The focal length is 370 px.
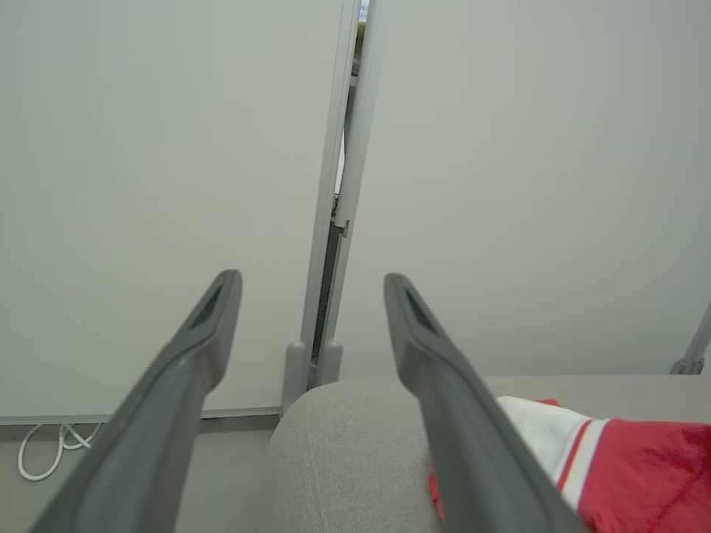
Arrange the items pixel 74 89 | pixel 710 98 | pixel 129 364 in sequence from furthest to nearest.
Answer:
pixel 710 98, pixel 129 364, pixel 74 89

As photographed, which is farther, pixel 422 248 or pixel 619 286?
pixel 619 286

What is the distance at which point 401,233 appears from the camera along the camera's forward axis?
0.724 m

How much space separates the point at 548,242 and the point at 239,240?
65.6 cm

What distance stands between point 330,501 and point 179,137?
54.0 cm

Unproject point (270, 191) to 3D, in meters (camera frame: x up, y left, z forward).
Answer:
(0.131, 0.149, 0.621)

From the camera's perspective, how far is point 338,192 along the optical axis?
2.199 feet

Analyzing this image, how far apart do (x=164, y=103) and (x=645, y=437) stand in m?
0.656

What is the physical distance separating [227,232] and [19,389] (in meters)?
0.486

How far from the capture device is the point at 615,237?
0.879 meters

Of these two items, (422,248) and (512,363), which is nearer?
(422,248)

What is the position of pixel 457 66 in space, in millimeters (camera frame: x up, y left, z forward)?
(347, -175, 642)

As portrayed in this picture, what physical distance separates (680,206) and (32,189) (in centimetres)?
133.0

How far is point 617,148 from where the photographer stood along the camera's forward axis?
79.5cm

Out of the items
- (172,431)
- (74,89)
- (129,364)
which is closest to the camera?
(172,431)

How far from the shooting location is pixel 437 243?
0.753 meters

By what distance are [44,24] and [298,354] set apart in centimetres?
68.0

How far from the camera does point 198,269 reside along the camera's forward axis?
624 millimetres

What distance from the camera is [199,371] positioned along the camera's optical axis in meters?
0.075

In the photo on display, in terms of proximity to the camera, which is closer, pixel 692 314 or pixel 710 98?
pixel 710 98

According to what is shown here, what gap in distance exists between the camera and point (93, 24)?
0.462 m

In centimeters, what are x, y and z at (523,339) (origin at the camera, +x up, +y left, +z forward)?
(-17.6, -39.9, 91.3)

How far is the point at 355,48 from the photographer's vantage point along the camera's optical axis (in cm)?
60.6
